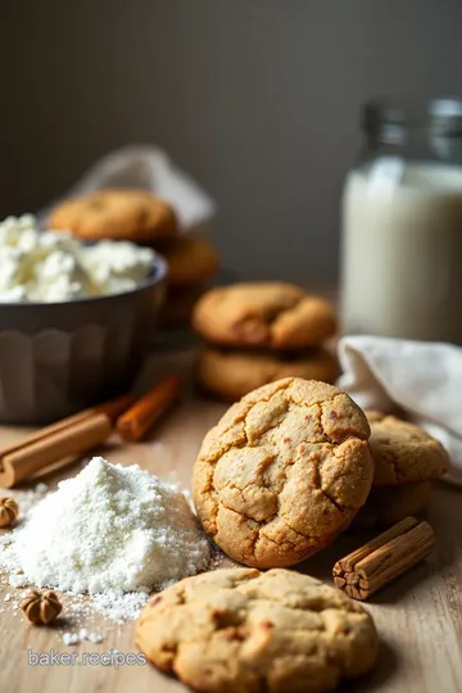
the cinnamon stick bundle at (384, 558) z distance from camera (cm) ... 53
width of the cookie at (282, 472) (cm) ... 7
